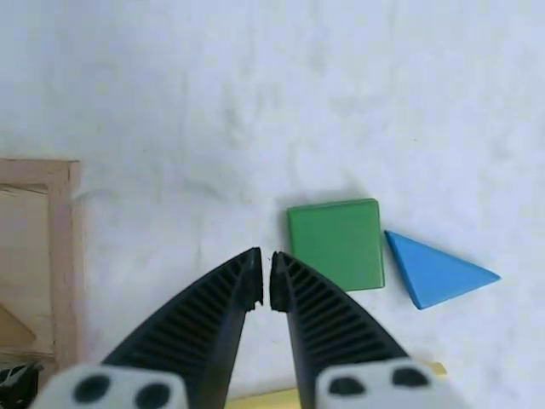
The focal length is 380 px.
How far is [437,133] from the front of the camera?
0.499 feet

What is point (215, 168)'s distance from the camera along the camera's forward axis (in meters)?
0.155

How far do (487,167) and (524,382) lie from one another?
0.097 m

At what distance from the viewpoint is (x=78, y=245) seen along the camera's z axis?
15.8 cm

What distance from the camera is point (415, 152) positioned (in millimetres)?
153

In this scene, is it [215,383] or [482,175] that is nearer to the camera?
[215,383]

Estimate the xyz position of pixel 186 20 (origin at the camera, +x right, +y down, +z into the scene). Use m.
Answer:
(-0.035, -0.070, 0.146)

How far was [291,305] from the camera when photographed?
0.341 ft

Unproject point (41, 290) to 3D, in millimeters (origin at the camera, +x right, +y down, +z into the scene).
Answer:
(-101, 36, 163)

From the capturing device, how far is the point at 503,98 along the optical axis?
150 mm

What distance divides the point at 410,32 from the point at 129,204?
0.426ft

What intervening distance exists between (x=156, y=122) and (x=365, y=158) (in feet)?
0.277

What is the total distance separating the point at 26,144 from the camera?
0.155m

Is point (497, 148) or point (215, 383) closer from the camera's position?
point (215, 383)

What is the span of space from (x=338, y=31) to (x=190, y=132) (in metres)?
0.069

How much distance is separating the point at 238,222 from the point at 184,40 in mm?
74

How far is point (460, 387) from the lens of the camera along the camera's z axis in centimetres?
17.0

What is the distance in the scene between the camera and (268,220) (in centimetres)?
15.8

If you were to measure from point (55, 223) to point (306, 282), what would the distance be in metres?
0.106

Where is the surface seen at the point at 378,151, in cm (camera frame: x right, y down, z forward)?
(3.9, -2.1, 15.3)
